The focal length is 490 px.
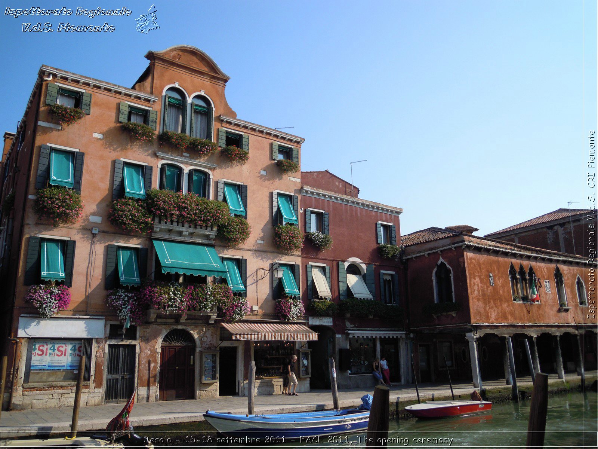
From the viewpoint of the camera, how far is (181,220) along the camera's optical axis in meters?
17.2

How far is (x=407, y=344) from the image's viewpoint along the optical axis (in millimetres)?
22719

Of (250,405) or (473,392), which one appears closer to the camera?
(250,405)

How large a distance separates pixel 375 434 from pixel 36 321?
38.1 ft

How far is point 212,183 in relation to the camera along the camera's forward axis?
18.8 metres

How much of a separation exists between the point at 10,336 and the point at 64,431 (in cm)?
471

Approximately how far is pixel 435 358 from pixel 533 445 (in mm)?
17377

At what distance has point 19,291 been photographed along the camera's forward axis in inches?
566

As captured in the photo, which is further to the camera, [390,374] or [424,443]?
[390,374]

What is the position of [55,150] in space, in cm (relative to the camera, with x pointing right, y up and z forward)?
(-780, 237, 1583)

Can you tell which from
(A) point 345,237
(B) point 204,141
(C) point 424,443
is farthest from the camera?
(A) point 345,237

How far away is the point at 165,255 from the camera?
1625cm

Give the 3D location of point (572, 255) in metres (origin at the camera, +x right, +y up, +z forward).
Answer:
(13.38, -1.53, 24.14)

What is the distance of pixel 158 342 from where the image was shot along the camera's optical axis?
16.4 metres

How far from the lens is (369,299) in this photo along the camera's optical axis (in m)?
21.9

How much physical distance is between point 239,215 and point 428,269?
9290 mm

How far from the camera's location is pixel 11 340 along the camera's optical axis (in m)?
14.0

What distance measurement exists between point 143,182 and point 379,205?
37.3ft

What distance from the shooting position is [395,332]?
22281 millimetres

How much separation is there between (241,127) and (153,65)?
405cm

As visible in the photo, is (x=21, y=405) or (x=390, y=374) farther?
(x=390, y=374)

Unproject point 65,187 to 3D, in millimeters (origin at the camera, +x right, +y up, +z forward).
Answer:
(-7310, 1153, 15445)

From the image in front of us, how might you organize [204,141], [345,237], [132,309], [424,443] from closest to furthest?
[424,443]
[132,309]
[204,141]
[345,237]
